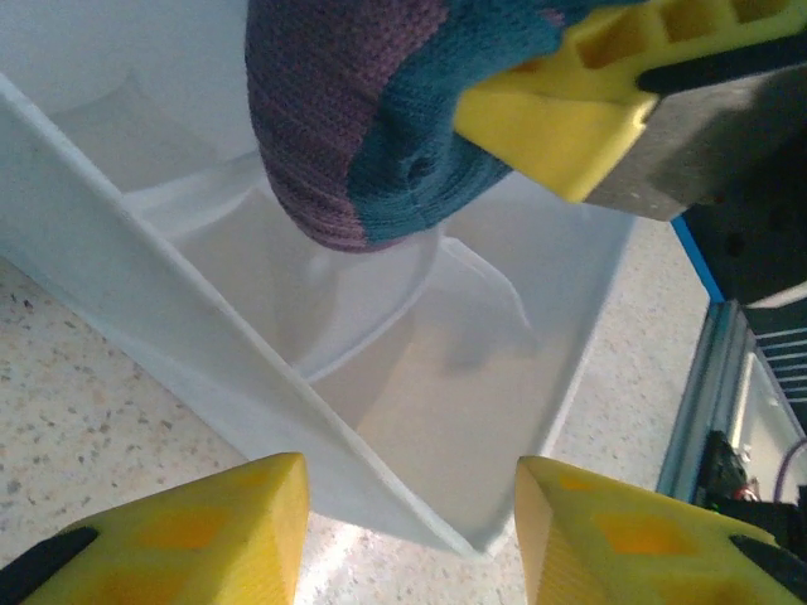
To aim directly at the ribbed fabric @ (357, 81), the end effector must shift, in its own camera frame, up.
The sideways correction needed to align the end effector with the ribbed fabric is 10 mm left.
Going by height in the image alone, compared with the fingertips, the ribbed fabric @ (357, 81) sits higher.
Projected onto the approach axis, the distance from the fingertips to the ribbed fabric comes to 29 mm.
